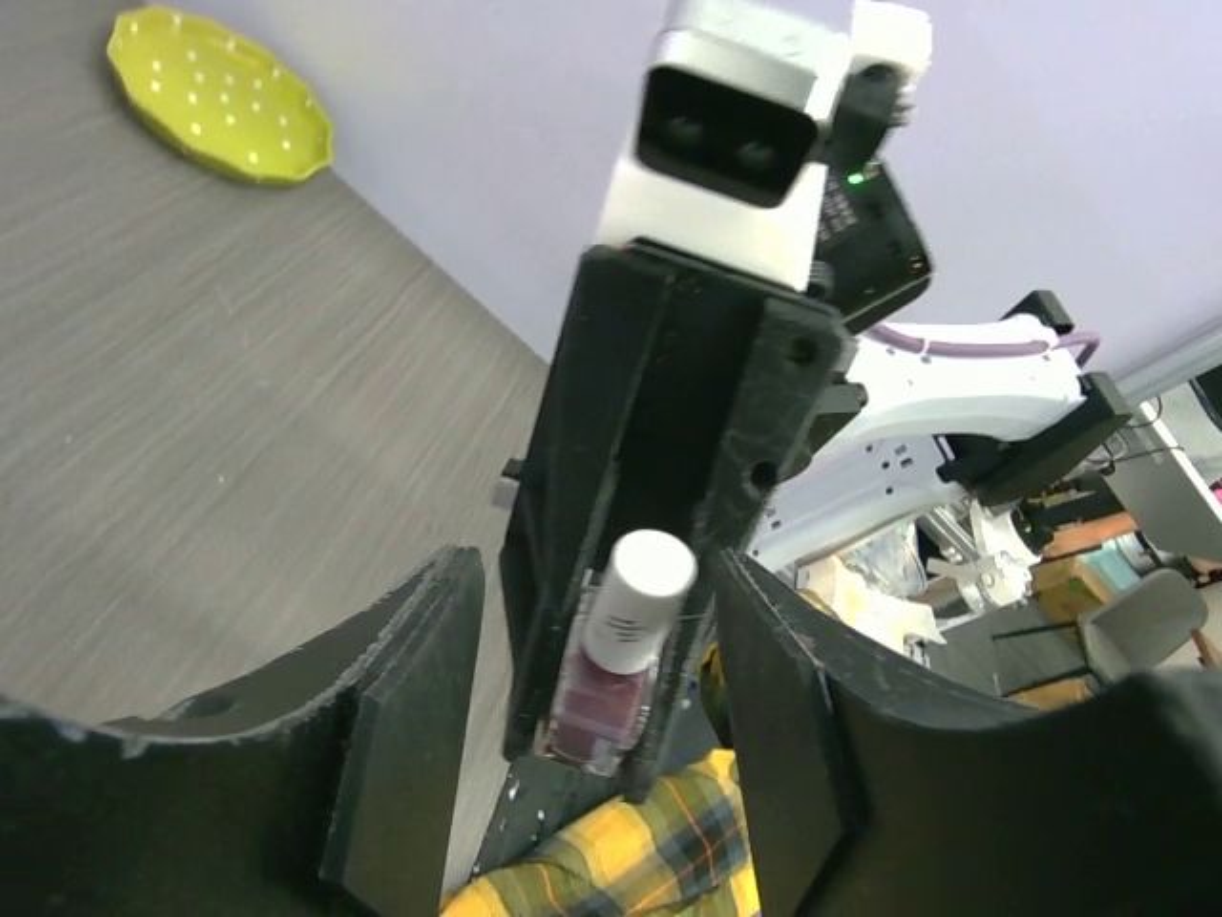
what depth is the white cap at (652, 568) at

5.6 in.

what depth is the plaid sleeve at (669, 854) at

21.7 in.

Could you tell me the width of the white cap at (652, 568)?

0.6 in.

